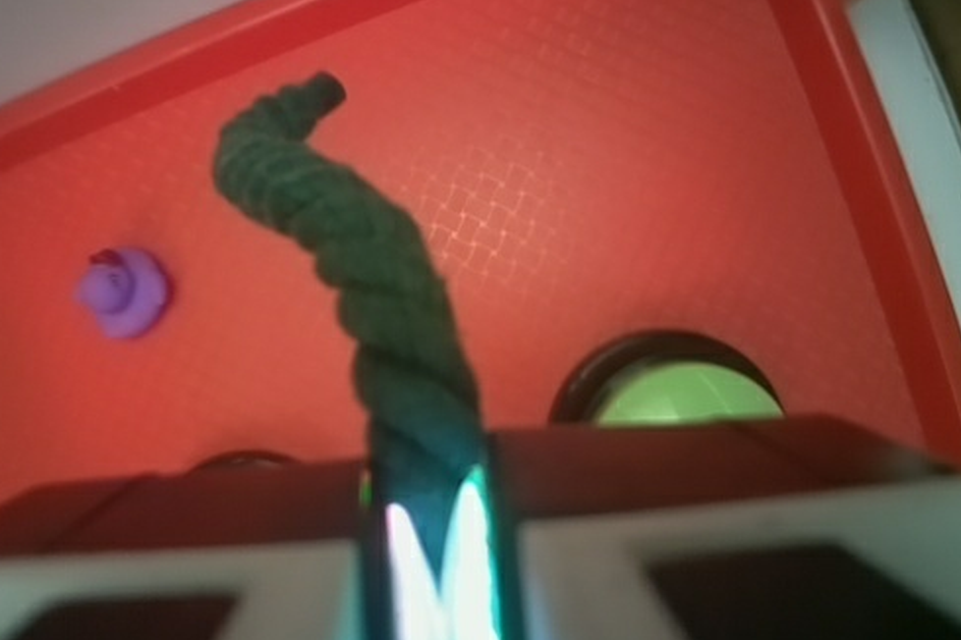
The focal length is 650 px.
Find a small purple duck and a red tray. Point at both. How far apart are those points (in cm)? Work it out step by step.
Small purple duck: at (126, 289), depth ~ 23.0 cm
Red tray: at (602, 73), depth ~ 24.0 cm
Offset across the image ~ 19.1 cm
Depth offset = 24.0 - 23.0 = 1.0 cm
Distance = sqrt(offset across the image**2 + depth offset**2) = sqrt(19.1**2 + 1.0**2) = 19.1 cm
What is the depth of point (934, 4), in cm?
23.4
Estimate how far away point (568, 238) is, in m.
0.241
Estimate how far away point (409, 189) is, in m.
0.243
